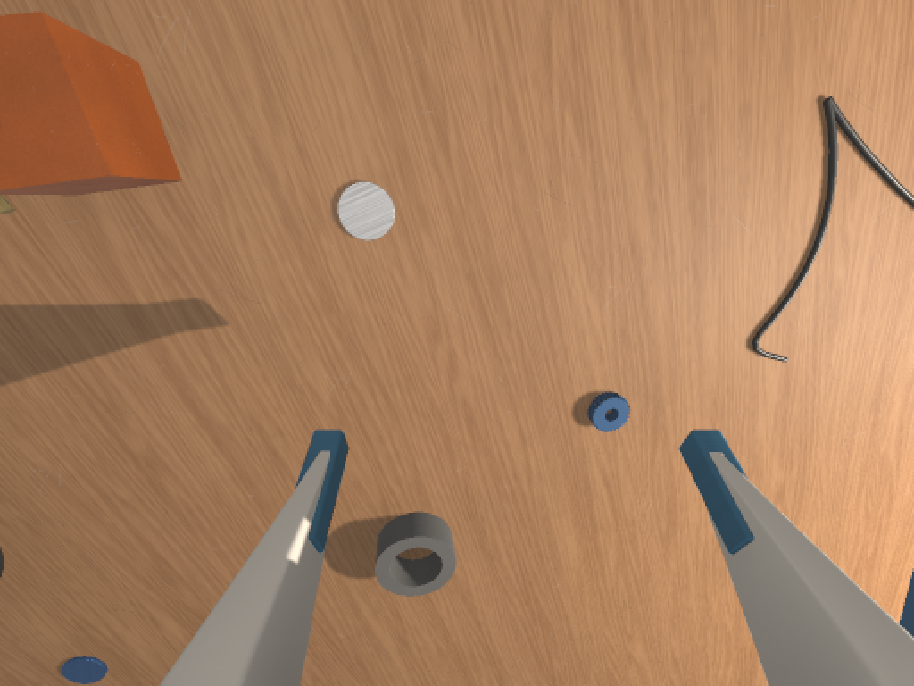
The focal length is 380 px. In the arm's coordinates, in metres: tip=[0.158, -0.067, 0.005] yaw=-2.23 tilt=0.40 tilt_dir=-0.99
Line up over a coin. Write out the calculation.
Coin: pixel (366, 211)
Where the gripper would land: (468, 339)
Error right in the picture ~ -0.047 m
Error up in the picture ~ 0.064 m
Picture right, in the arm's axes = (cos(yaw), sin(yaw)) = (cos(-2.23), sin(-2.23)) = (-0.612, -0.790)
Picture up, in the arm's axes = (-sin(yaw), cos(yaw)) = (0.790, -0.612)
Move = error right * picture right + error up * picture up = -0.047 * (-0.612, -0.790) + 0.064 * (0.790, -0.612) = (0.079, -0.002) m
Target = tip + move = (0.158, -0.067) + (0.079, -0.002) = (0.237, -0.069) m
Length of the move = sqrt(0.079**2 + (-0.002)**2) = 0.079 m
Lined up to begin with (within 0.02 m)? 0.079 >= 0.02, so no
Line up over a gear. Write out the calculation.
Gear: pixel (613, 417)
Where the gripper would land: (468, 339)
Error right in the picture ~ 0.087 m
Error up in the picture ~ -0.052 m
Picture right, in the arm's axes = (cos(yaw), sin(yaw)) = (cos(-2.23), sin(-2.23)) = (-0.612, -0.790)
Picture up, in the arm's axes = (-sin(yaw), cos(yaw)) = (0.790, -0.612)
Move = error right * picture right + error up * picture up = 0.087 * (-0.612, -0.790) + (-0.052) * (0.790, -0.612) = (-0.094, -0.037) m
Target = tip + move = (0.158, -0.067) + (-0.094, -0.037) = (0.064, -0.104) m
Length of the move = sqrt((-0.094)**2 + (-0.037)**2) = 0.101 m
Lined up to begin with (within 0.02 m)? 0.101 >= 0.02, so no
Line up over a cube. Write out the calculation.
Cube: pixel (74, 113)
Where the gripper would land: (468, 339)
Error right in the picture ~ -0.128 m
Error up in the picture ~ 0.095 m
Picture right, in the arm's axes = (cos(yaw), sin(yaw)) = (cos(-2.23), sin(-2.23)) = (-0.612, -0.790)
Picture up, in the arm's axes = (-sin(yaw), cos(yaw)) = (0.790, -0.612)
Move = error right * picture right + error up * picture up = -0.128 * (-0.612, -0.790) + 0.095 * (0.790, -0.612) = (0.153, 0.043) m
Target = tip + move = (0.158, -0.067) + (0.153, 0.043) = (0.311, -0.024) m
Length of the move = sqrt(0.153**2 + 0.043**2) = 0.159 m
Lined up to begin with (within 0.02 m)? 0.159 >= 0.02, so no
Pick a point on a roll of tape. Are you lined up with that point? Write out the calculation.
Roll of tape: pixel (422, 568)
Where the gripper would land: (468, 339)
Error right in the picture ~ -0.031 m
Error up in the picture ~ -0.154 m
Picture right, in the arm's axes = (cos(yaw), sin(yaw)) = (cos(-2.23), sin(-2.23)) = (-0.612, -0.790)
Picture up, in the arm's axes = (-sin(yaw), cos(yaw)) = (0.790, -0.612)
Move = error right * picture right + error up * picture up = -0.031 * (-0.612, -0.790) + (-0.154) * (0.790, -0.612) = (-0.103, 0.119) m
Target = tip + move = (0.158, -0.067) + (-0.103, 0.119) = (0.055, 0.052) m
Length of the move = sqrt((-0.103)**2 + 0.119**2) = 0.157 m
Lined up (within 0.02 m)? 0.157 >= 0.02, so no
